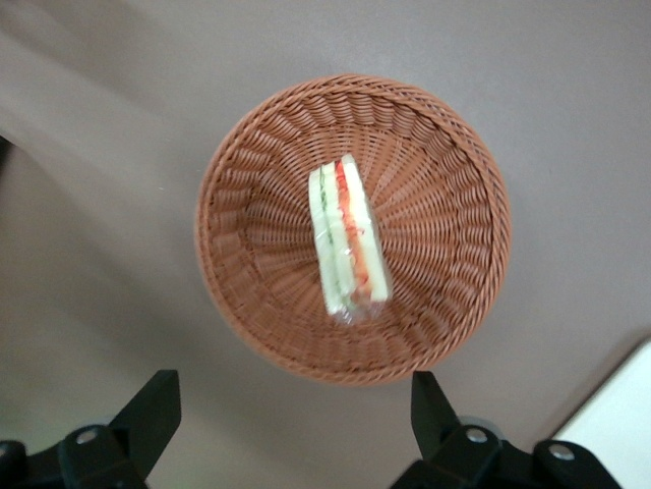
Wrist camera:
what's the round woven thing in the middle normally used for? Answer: holding or carrying items
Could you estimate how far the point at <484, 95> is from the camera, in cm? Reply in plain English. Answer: Maybe 37.5 centimeters.
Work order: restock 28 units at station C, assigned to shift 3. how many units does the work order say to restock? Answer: It says to restock 28 units.
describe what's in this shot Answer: A wrapped sandwich sits in a round wicker basket on a plain grey surface, with black gripper fingers at the bottom edge.
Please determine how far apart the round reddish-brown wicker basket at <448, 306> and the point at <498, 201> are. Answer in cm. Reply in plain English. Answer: Straight line: 11.4 centimeters.
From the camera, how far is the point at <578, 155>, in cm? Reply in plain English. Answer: The point at <578, 155> sits about 37.8 centimeters away.
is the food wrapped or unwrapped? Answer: It's wrapped in clear plastic.
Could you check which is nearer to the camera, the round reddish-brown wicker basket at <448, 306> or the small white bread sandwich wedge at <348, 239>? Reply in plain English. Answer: The closer one is the small white bread sandwich wedge.
